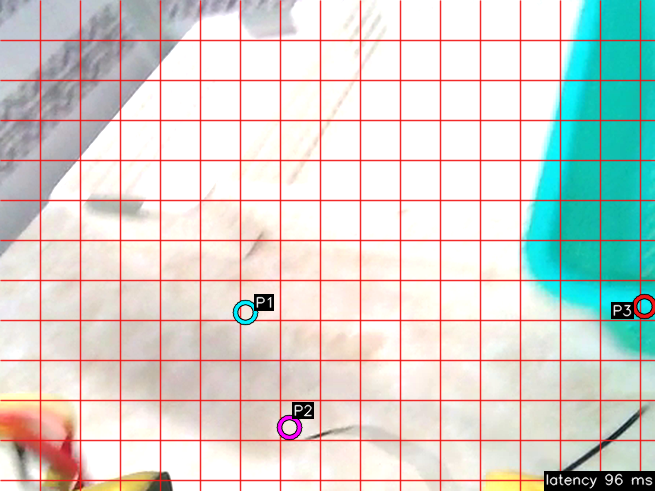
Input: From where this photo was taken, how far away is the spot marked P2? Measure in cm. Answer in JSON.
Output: {"result_cm": 38.2}
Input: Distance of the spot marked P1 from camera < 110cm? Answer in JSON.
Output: {"result": true}
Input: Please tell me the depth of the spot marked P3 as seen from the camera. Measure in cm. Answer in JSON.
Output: {"result_cm": 23.3}
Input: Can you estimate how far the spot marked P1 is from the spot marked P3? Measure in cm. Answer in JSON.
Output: {"result_cm": 30.8}
